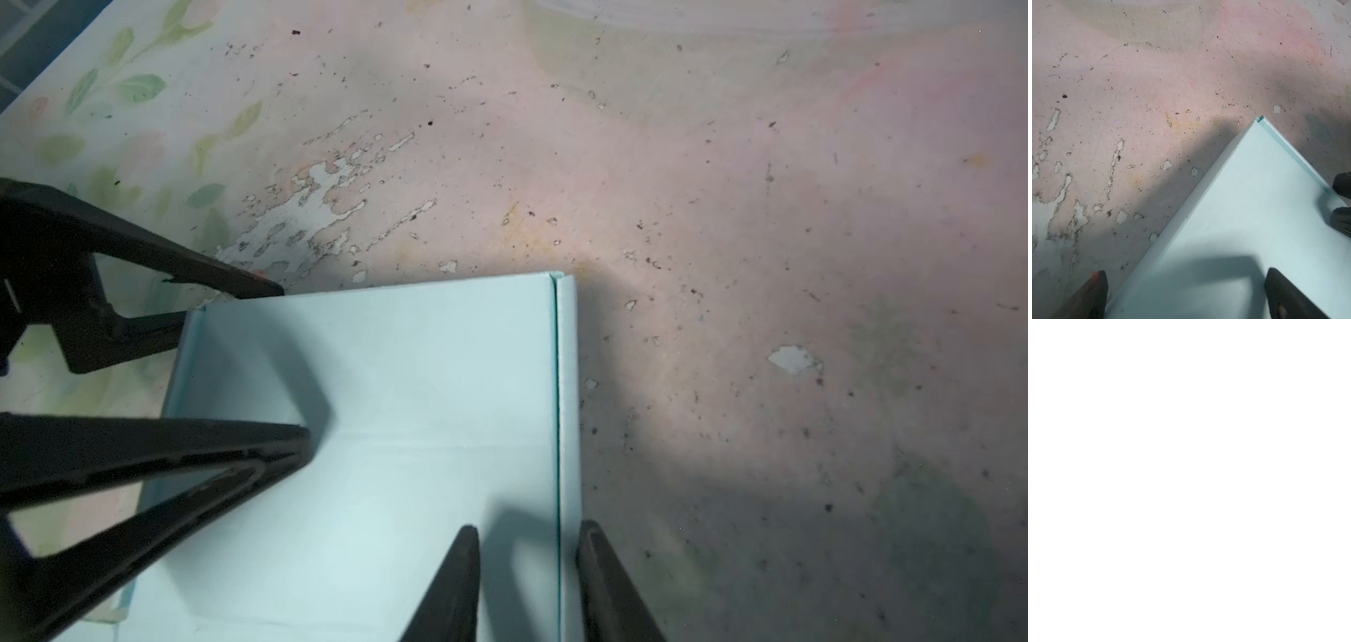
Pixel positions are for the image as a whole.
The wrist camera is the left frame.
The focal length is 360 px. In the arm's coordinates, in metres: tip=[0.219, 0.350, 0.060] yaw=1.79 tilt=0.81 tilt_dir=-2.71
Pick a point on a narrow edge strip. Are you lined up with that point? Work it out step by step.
Narrow edge strip: at (569, 390)
Spot straight below the gripper: (525, 538)
Offset right in the picture ≈ 0.015 m
Offset up in the picture ≈ 0.038 m
Picture right, in the arm's axes = (cos(yaw), sin(yaw)) = (cos(1.79), sin(1.79)) = (-0.217, 0.976)
Picture up, in the arm's axes = (-sin(yaw), cos(yaw)) = (-0.976, -0.217)
Move = offset right × picture right + offset up × picture up = 0.015 × (-0.217, 0.976) + 0.038 × (-0.976, -0.217) = (-0.040, 0.006) m
Goal = tip + move = (0.219, 0.350) + (-0.040, 0.006) = (0.179, 0.356) m
Distance to move = √((-0.040)² + 0.006²) = 0.040 m
Lined up (within 0.02 m)? 0.040 ≥ 0.02, so no
